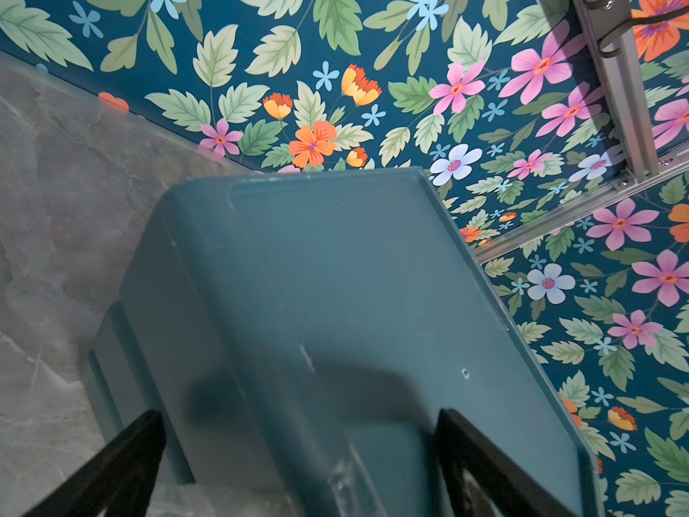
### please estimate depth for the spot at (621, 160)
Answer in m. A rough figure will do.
0.65 m

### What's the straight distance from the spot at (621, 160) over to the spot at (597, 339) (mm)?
343 mm

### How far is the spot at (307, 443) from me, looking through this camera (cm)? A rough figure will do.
6 cm

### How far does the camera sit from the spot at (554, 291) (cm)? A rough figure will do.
75 cm

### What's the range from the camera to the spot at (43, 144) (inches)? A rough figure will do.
9 in

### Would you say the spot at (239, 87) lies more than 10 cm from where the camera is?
yes

